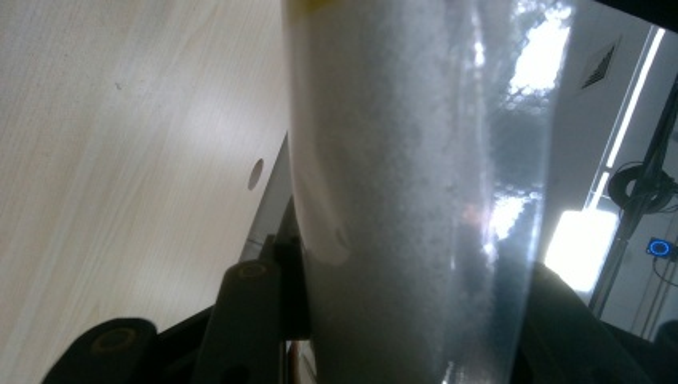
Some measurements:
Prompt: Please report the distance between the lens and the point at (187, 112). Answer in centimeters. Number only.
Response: 27.5

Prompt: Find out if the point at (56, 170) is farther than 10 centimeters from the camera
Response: yes

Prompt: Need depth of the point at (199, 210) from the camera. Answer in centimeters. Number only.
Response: 36.4

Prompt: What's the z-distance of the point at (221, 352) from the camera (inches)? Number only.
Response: 2.1

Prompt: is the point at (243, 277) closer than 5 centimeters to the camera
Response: no

